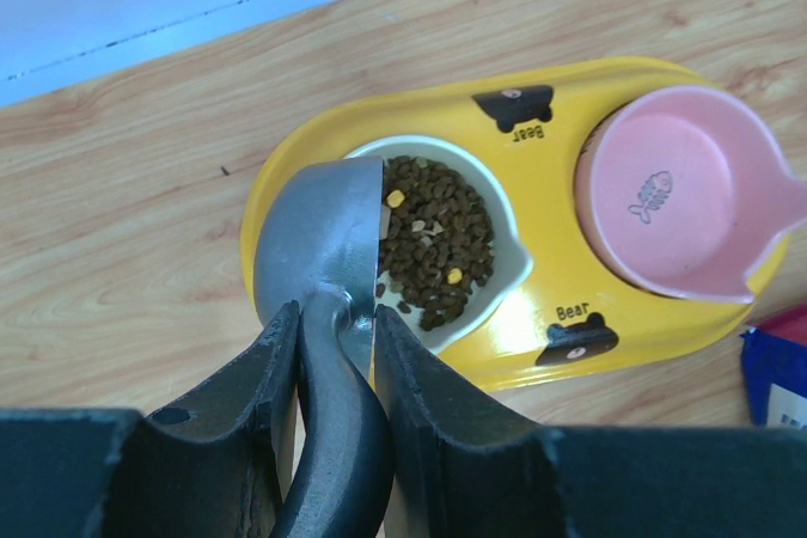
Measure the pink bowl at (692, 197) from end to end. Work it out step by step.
True size ≈ 13.1 cm
Endpoints: (601, 123), (764, 258)
Apparent size = √((764 − 601)² + (258 − 123)²) = 212 px
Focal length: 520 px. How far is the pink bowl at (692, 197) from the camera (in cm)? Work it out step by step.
Depth = focal length × true size ÷ apparent size = 520 × 13.1 ÷ 212 = 32.1 cm
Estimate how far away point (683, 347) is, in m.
0.349
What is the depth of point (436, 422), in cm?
7.3
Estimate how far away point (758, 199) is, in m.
0.323
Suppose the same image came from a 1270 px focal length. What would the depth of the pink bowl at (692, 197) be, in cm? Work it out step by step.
Depth = focal length × true size ÷ apparent size = 1270 × 13.1 ÷ 212 = 78.5 cm
